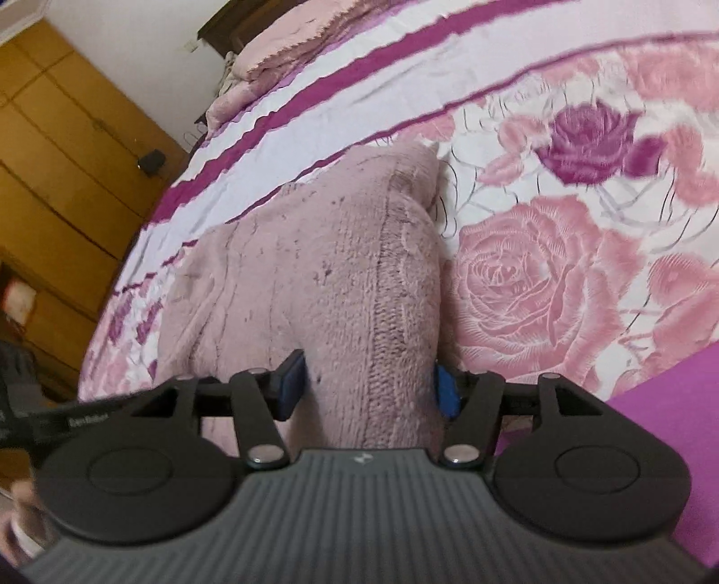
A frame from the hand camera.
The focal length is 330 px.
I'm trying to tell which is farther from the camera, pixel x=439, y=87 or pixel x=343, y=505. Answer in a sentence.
Out of pixel x=439, y=87 and pixel x=343, y=505, the one further from the camera is pixel x=439, y=87.

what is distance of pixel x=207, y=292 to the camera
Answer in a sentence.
Along the camera's viewing axis, pixel x=207, y=292 is 23 centimetres out.

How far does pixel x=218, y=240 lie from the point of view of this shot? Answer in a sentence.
The distance between the lens and pixel x=218, y=240 is 26 centimetres.

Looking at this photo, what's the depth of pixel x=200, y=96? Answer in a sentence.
Relative to the camera, pixel x=200, y=96 sits at a depth of 207 centimetres.

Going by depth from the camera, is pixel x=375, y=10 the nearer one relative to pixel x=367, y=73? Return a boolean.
false

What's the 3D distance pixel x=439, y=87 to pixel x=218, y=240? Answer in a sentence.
The estimated distance from pixel x=218, y=240 to pixel x=439, y=87 is 26 centimetres.

